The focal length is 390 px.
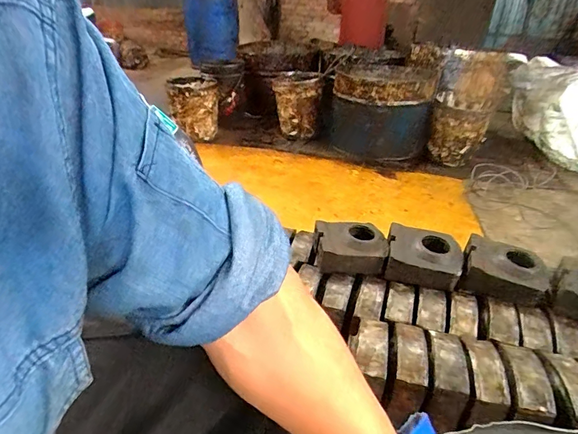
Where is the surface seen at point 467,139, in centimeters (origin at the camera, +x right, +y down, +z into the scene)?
(96.8, -41.8, 212.9)

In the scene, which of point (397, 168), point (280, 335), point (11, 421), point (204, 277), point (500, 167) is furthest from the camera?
point (397, 168)

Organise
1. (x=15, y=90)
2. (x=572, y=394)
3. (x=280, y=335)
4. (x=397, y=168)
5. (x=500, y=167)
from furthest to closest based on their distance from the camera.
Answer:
(x=397, y=168) > (x=500, y=167) > (x=572, y=394) > (x=280, y=335) > (x=15, y=90)

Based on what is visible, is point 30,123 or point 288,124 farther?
point 288,124

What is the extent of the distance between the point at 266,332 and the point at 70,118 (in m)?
0.19

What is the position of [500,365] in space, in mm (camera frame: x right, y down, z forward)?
(435, 305, 808)

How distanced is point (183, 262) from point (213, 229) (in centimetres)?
2.9

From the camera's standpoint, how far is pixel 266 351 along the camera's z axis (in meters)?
0.30

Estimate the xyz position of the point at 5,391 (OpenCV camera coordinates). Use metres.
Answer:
(-0.141, 0.087, 0.195)

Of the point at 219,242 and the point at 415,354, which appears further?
the point at 415,354

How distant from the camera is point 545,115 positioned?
238.3 cm

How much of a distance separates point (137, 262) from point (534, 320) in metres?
0.98

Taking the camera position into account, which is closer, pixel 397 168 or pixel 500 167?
pixel 500 167

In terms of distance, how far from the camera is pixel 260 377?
11.96 inches

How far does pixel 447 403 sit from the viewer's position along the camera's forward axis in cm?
74.9

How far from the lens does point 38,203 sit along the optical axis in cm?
19.0

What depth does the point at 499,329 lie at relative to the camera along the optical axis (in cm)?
88.0

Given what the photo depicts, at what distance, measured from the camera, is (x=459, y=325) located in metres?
0.91

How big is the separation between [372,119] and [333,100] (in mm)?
284

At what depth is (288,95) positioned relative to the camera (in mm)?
2338

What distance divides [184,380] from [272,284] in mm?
147

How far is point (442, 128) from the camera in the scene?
2.13m

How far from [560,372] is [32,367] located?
0.93 meters
